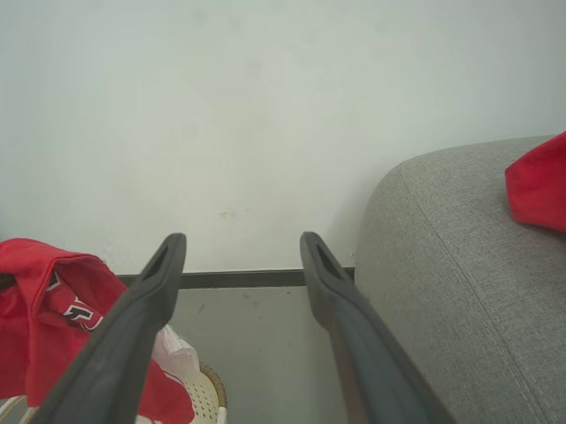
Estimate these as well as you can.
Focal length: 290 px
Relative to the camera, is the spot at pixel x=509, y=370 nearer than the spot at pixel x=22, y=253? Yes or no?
Yes.
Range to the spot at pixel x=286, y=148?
0.495 meters.
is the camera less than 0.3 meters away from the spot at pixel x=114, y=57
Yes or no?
No.
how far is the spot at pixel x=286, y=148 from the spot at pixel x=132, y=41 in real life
0.279 meters.
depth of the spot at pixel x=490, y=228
0.258 meters.
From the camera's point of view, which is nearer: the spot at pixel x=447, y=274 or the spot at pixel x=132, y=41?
The spot at pixel x=447, y=274.
